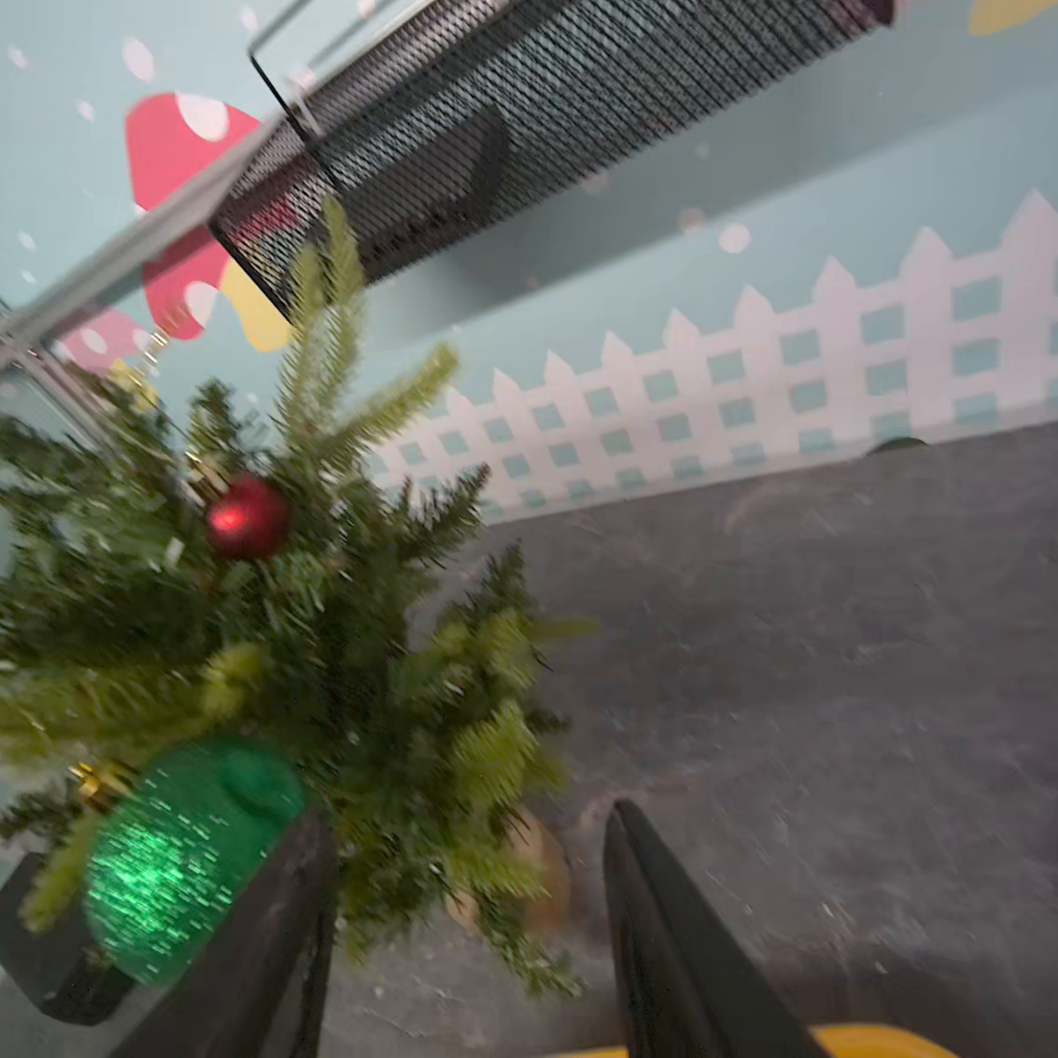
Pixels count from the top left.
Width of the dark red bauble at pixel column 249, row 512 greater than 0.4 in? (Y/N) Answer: Y
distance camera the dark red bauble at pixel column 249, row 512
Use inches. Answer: ~7.5 in
